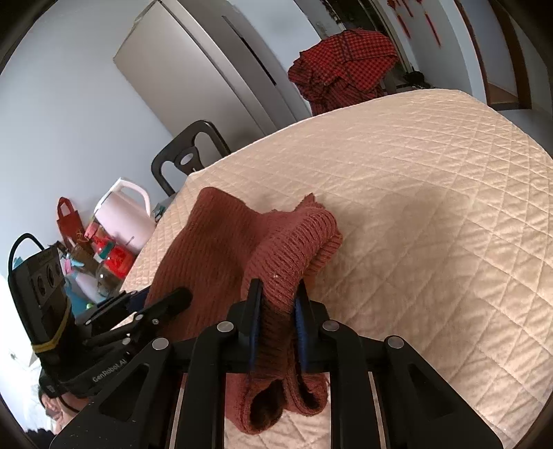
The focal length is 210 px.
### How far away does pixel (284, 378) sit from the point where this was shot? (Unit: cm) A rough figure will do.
9 cm.

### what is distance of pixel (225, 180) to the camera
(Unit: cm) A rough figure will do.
49 cm.

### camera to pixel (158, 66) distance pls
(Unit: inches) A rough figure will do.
31 in.

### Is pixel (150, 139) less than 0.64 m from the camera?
Nope.

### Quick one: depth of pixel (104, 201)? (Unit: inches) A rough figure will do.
18 in.

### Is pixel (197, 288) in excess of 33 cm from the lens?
Nope.

